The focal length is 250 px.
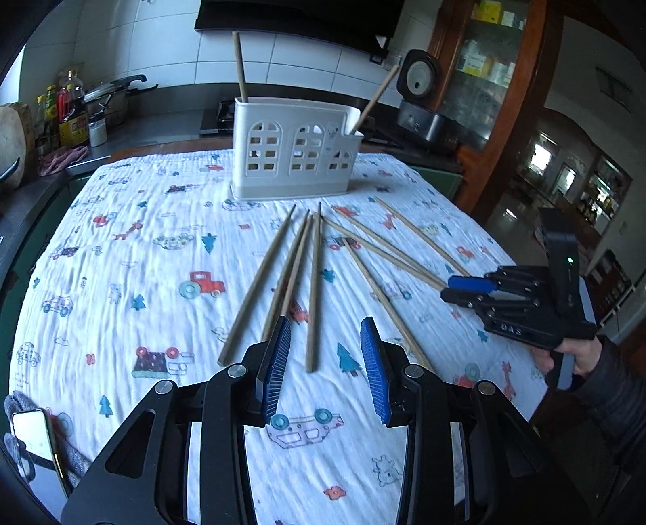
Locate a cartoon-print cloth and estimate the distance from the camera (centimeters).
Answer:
(133, 250), 22.4 centimeters

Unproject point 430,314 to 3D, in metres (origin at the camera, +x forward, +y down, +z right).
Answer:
(0.254, 0.059, 0.115)

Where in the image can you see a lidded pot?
(107, 101)

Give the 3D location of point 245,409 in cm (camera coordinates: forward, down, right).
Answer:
(6.4, 4.6, -2.5)

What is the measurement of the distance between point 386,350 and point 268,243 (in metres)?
0.219

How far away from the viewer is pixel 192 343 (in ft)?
0.575

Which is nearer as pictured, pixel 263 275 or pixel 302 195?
pixel 263 275

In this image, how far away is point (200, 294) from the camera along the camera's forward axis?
0.211 m

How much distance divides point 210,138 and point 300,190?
36.9 centimetres

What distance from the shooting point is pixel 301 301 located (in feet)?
0.765

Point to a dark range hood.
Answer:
(298, 15)

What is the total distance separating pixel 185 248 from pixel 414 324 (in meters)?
0.260

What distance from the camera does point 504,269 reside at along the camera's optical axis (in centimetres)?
24.2

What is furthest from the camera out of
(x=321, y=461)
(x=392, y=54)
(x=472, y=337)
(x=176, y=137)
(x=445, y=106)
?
(x=445, y=106)

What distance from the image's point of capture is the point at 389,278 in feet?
0.924

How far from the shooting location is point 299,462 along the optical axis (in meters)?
0.129

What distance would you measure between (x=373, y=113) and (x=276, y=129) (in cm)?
114.2

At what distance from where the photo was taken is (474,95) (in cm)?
90.3

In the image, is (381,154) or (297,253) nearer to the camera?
(297,253)

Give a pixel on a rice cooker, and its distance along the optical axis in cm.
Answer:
[422,101], 106.8 cm

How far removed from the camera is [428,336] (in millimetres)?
231
